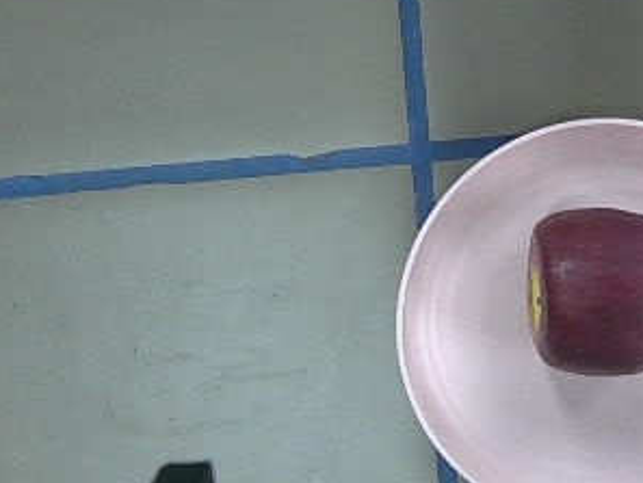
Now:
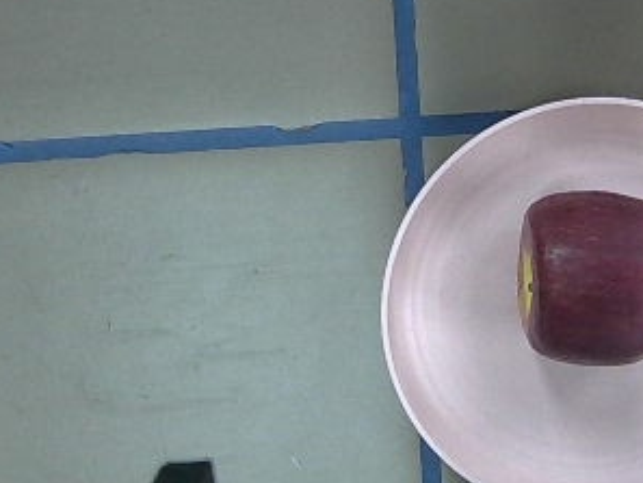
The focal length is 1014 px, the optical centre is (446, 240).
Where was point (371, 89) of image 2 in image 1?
[381, 116]
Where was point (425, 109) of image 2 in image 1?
[433, 134]
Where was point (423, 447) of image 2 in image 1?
[440, 463]
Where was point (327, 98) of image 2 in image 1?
[341, 127]
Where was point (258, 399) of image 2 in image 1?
[279, 419]
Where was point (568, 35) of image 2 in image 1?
[569, 61]
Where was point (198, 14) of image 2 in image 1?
[216, 50]
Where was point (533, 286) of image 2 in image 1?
[542, 300]
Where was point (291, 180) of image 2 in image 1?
[307, 206]
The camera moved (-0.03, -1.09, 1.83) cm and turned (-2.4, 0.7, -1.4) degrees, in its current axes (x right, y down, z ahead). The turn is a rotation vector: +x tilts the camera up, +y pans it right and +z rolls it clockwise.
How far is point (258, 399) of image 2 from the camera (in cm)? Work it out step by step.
In image 1: (279, 419)
Lens distortion: small
With the camera's turn undone = (279, 419) rotated by (2.4, -0.7, 1.4) degrees = (264, 372)
Disparity in y = 372 - 399 = -27 px
Pixels from centre = 372 - 240 = 132 px
Depth = (focal length × move down - pixels from centre × move ahead) / disparity = (1014 × (-1.09) - 132 × 1.83) / (-27) = (-1105.26 - 241.56) / (-27) = -1346.82 / (-27) = 49.9 cm
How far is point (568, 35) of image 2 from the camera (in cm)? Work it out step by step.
In image 1: (569, 61)
Lens distortion: small
With the camera's turn undone = (569, 61) rotated by (2.4, -0.7, 1.4) degrees = (562, 20)
Disparity in y = 20 - 35 = -15 px
Pixels from centre = 20 - 240 = -220 px
Depth = (focal length × move down - pixels from centre × move ahead) / disparity = (1014 × (-1.09) - (-220) × 1.83) / (-15) = (-1105.26 - (-402.6)) / (-15) = -702.66 / (-15) = 46.8 cm
